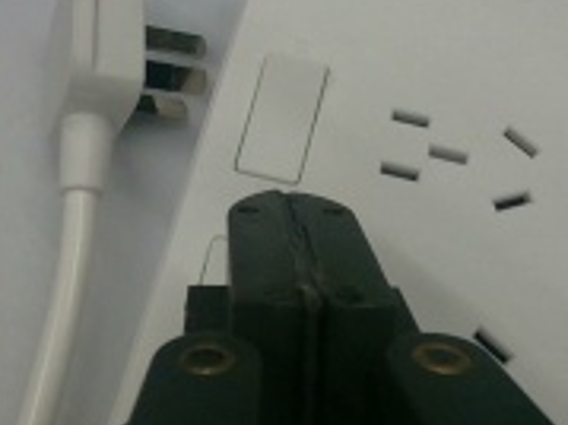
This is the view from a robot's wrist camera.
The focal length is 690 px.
(1) how far between point [356, 331] and the white plug at [99, 33]
I need it in mm. Roughly is fine.
Solution: Approx. 95 mm
(2) Find the distance between the white power strip at [439, 128] and the camera. I need it in mm. Roughly is fine.
Solution: Approx. 148 mm
(3) For this image, is the white plug at [99, 33] less than 240 mm away from the camera?
Solution: Yes
